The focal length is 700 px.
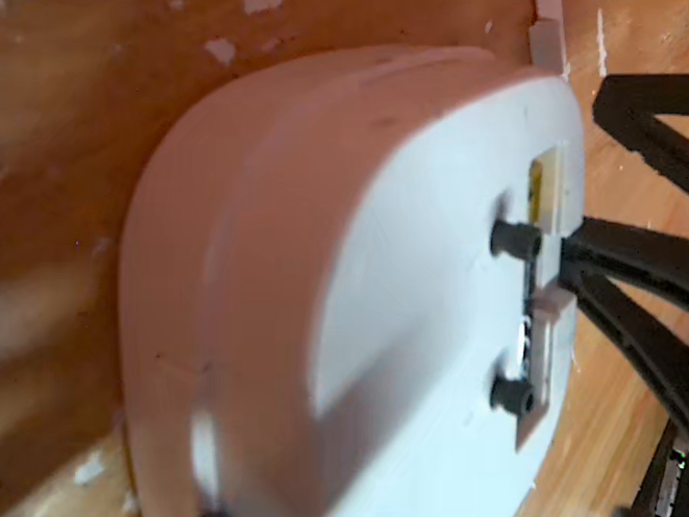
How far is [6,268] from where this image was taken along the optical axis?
0.094m

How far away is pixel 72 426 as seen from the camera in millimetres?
108

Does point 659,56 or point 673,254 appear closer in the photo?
point 673,254

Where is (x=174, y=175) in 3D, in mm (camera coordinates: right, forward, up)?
(-23, 101, 12)

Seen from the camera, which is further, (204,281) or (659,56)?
(659,56)

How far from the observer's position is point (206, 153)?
0.327 feet

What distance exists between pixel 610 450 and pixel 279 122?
1.097 ft

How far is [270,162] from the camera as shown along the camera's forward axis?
0.309 ft

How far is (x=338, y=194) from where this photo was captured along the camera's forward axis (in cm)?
8.8

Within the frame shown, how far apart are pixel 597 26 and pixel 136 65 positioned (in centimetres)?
19.1

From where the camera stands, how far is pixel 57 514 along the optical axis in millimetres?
110

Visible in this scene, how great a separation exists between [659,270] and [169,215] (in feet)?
0.368

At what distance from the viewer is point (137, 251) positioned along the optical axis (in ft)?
0.339

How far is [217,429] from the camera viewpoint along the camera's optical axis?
0.098 metres

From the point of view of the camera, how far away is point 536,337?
0.477 feet

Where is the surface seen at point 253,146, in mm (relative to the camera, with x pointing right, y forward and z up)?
(-12, 97, 15)

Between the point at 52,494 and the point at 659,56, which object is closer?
the point at 52,494

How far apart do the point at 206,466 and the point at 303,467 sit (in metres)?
0.016

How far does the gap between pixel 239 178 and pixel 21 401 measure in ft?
0.130

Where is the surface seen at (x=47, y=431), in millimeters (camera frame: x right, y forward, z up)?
(-40, 105, -21)

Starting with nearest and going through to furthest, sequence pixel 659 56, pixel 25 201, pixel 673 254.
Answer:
pixel 25 201, pixel 673 254, pixel 659 56

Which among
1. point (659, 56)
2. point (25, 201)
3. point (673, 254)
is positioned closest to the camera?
point (25, 201)

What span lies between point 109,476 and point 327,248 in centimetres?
5.5
